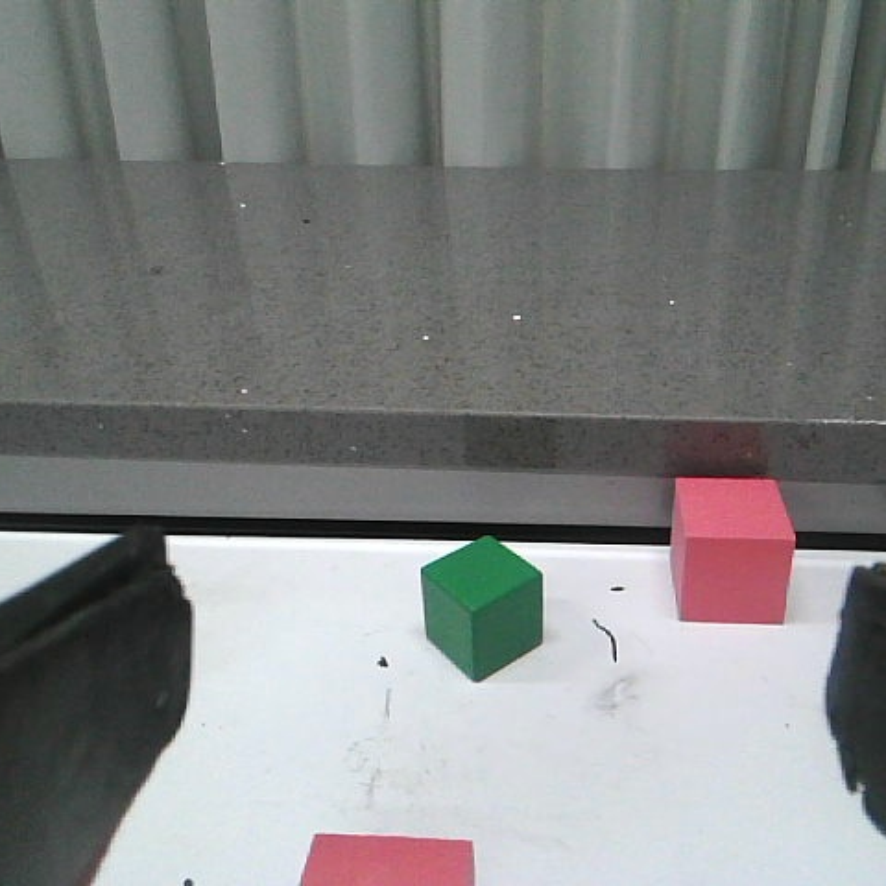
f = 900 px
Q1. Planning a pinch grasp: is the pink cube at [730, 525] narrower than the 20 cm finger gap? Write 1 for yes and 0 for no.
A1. 1

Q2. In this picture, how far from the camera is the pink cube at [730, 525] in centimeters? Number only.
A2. 50.1

